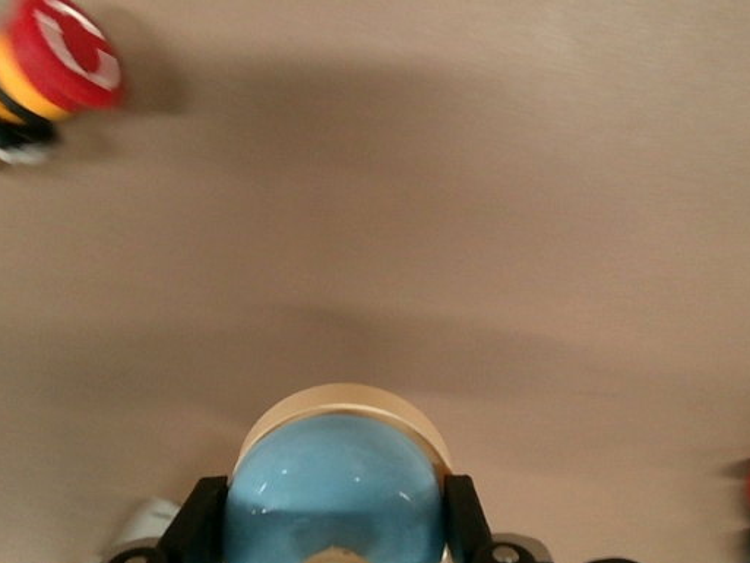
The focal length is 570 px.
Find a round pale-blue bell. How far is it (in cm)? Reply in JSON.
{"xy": [335, 519], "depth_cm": 12.8}
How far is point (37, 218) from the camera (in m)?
0.225
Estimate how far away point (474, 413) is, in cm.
23.8
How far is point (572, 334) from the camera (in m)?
0.222
